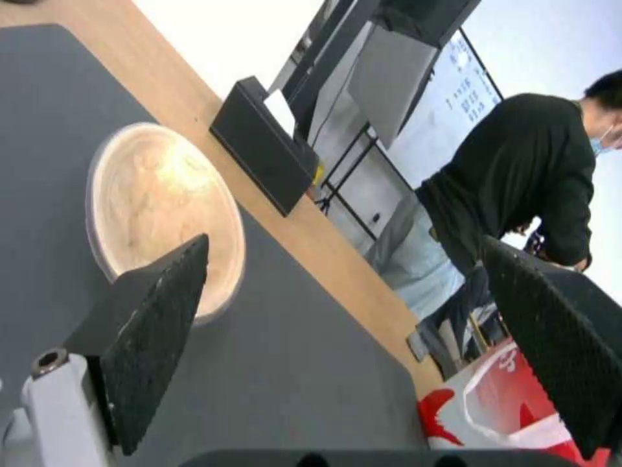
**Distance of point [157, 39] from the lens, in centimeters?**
Its depth is about 64.7 centimeters.

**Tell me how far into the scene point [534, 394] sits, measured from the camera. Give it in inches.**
Close to 16.7 inches.

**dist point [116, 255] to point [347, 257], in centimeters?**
Straight line: 60.8 centimeters.

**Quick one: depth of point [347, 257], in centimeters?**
Somewhere near 79.6 centimeters.

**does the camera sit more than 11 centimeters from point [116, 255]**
Yes.

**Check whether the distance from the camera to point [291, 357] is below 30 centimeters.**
No.

